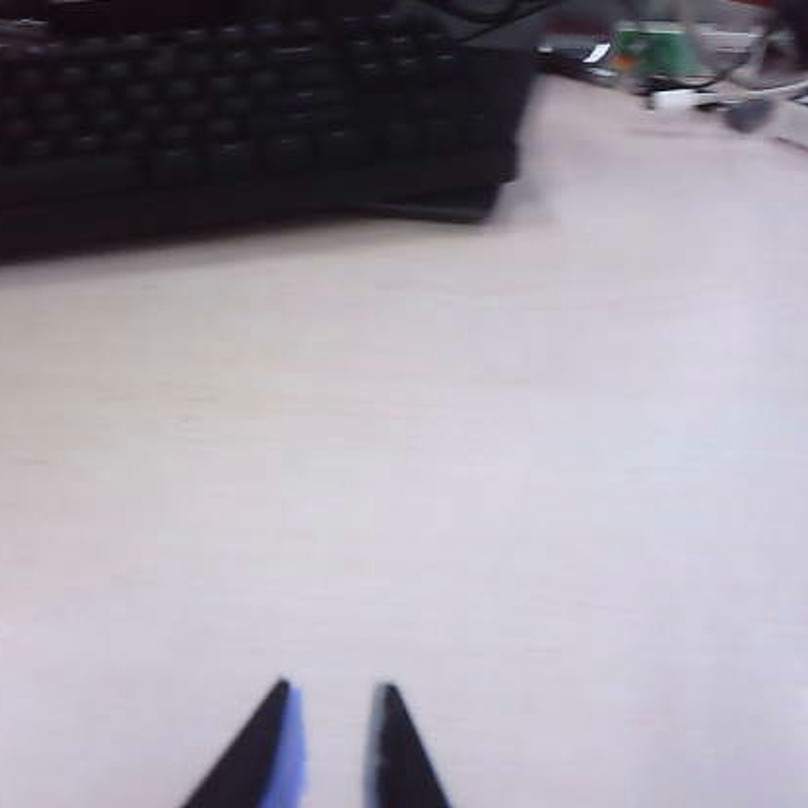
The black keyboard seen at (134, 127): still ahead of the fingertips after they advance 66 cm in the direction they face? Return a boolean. false
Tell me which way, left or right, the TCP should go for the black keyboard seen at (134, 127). The black keyboard seen at (134, 127)? left.
